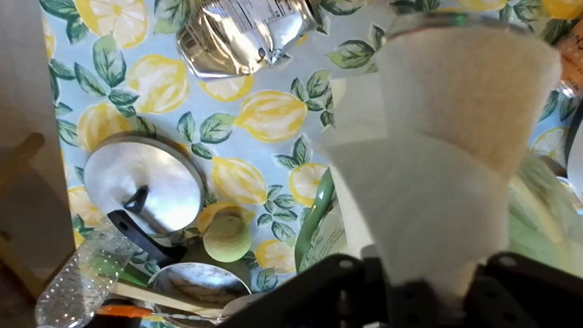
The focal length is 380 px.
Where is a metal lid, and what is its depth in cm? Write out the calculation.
Pixel: (142, 179)
Endpoints: (129, 215), (163, 143)
Span in pixels = √((163 − 129)² + (215 − 143)²) = 80 px
True span ≈ 10.4 cm
Depth = focal length × true span ÷ span in pixels = 380 × 10.4 ÷ 80 = 49.4 cm
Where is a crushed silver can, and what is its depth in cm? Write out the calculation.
Pixel: (235, 38)
Endpoints: (177, 40), (296, 40)
Span in pixels = 296 − 177 = 119 px
True span ≈ 12.2 cm
Depth = focal length × true span ÷ span in pixels = 380 × 12.2 ÷ 119 = 39.0 cm
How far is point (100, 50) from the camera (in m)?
0.442
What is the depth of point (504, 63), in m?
0.150
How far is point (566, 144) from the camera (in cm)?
51.5
